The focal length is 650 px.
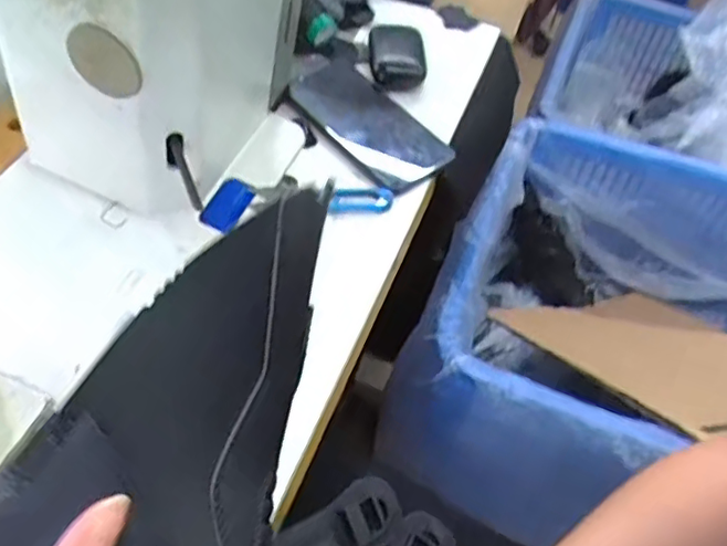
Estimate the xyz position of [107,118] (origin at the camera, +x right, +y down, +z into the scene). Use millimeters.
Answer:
(-166, -100, 422)

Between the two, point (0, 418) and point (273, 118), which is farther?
point (273, 118)

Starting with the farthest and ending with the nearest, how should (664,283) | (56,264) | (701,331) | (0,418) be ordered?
(664,283) → (701,331) → (56,264) → (0,418)

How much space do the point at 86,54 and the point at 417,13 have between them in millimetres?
479

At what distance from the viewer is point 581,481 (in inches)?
28.22

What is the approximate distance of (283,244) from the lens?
0.276m

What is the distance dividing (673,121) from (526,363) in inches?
25.28

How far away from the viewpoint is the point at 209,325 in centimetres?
27.4

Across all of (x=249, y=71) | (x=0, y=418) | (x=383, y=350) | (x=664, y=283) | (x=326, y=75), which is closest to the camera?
(x=0, y=418)

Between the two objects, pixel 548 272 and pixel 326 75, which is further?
pixel 548 272

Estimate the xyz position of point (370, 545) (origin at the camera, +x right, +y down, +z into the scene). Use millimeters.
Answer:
(4, 142, 339)

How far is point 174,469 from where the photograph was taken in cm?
25.6

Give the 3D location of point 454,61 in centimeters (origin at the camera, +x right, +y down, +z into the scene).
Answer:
(10.8, -25.0, 76.8)

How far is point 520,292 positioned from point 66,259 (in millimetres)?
766

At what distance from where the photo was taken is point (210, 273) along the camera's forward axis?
27.5 cm

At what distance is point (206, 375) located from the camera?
271mm

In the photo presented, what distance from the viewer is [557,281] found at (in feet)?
3.492

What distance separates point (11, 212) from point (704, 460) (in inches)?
19.46

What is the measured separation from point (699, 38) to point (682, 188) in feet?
1.957

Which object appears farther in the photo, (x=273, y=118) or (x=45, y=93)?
(x=273, y=118)

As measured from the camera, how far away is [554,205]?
1.047m

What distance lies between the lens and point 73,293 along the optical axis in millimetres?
458

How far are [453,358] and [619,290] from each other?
0.567 metres
